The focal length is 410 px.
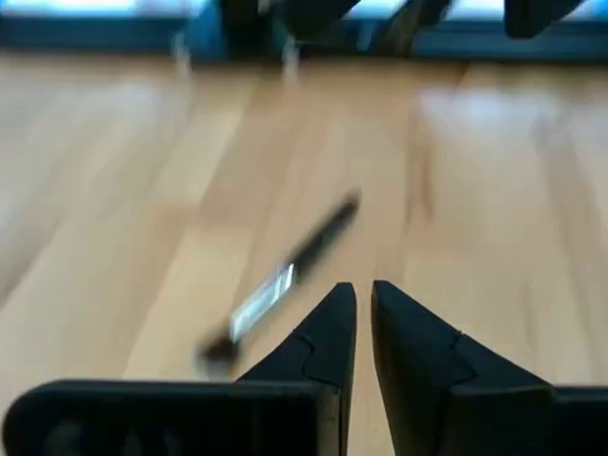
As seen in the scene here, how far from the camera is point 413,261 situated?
0.27 meters

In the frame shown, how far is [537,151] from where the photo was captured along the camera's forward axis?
1.103 feet

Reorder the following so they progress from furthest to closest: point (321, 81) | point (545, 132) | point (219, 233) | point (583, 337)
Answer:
point (321, 81) > point (545, 132) > point (219, 233) > point (583, 337)

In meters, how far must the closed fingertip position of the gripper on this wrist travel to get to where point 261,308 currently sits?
0.14

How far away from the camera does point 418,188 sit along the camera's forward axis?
313 mm

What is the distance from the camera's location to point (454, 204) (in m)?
0.30

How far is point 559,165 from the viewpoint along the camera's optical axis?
32.4 cm

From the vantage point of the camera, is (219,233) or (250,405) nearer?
(250,405)

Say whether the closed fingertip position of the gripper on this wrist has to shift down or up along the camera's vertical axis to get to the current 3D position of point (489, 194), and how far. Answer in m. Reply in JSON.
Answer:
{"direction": "up", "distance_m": 0.045}

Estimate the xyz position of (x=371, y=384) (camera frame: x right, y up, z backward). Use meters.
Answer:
(0.036, -0.082, -0.214)

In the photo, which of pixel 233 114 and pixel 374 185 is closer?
pixel 374 185

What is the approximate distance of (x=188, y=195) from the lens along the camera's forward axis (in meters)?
0.32

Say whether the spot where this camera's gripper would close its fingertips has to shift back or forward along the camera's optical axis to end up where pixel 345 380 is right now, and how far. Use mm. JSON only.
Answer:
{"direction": "back", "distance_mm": 48}

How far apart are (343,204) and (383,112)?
12.9cm

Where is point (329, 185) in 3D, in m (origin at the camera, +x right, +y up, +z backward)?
(0.020, 0.033, -0.318)

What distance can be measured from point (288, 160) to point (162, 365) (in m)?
0.19

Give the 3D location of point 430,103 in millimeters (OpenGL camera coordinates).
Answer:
(120, 119, -387)

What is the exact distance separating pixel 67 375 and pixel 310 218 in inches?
6.87

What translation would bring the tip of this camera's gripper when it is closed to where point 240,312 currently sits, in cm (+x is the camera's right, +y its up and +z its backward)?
(-5.1, -3.0, -13.6)

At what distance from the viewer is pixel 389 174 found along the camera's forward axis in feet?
1.07

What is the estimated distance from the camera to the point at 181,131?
374mm

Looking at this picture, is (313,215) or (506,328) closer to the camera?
(506,328)

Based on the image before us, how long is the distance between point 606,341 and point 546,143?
7.37 inches

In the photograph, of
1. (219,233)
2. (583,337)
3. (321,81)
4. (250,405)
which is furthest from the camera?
(321,81)

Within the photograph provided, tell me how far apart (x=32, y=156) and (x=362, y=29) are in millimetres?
334

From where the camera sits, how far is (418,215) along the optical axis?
11.57 inches

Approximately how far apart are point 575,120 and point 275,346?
0.33 m
